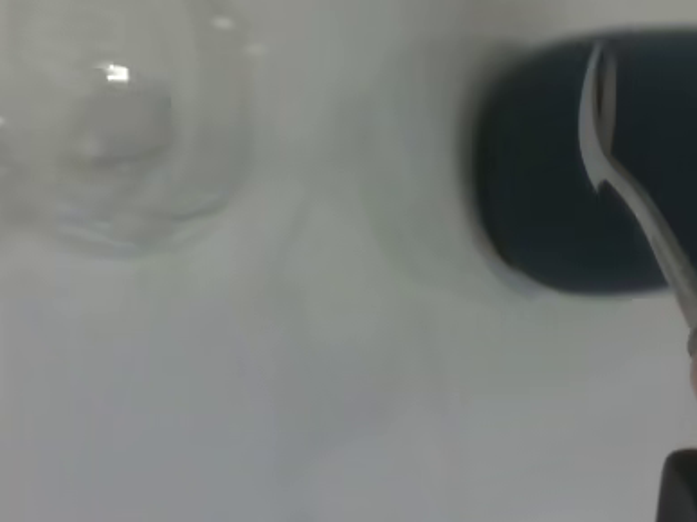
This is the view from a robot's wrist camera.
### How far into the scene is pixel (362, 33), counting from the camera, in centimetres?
34.8 cm.

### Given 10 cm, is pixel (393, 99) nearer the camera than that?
No.

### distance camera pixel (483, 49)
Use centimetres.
39.8 cm.

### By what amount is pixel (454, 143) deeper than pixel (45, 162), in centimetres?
12.1 cm.

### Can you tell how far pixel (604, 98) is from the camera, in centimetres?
35.5 cm.

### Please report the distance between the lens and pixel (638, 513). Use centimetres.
47.6 cm.

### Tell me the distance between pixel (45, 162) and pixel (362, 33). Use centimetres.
12.5 cm.

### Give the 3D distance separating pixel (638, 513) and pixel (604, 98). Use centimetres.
20.7 cm.

